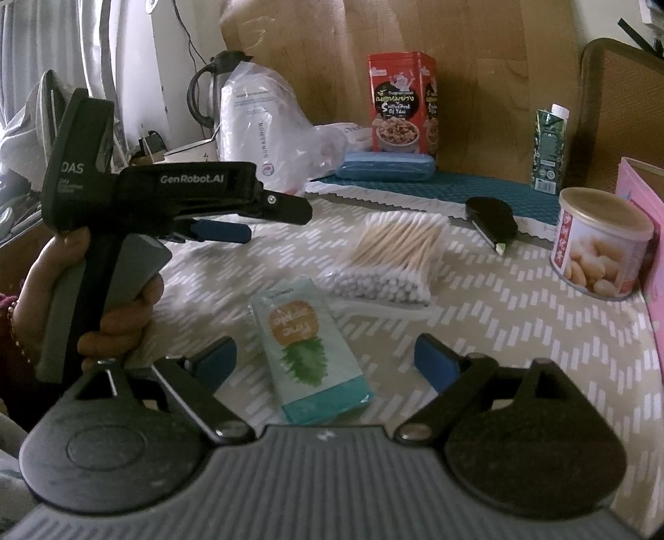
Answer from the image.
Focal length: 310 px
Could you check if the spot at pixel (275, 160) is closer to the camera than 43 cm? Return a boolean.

True

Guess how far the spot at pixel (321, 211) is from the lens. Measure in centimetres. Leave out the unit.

33.0

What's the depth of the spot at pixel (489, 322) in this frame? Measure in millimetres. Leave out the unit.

157

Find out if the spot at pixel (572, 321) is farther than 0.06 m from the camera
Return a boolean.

True

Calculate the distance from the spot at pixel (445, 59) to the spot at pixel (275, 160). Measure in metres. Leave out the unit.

0.349

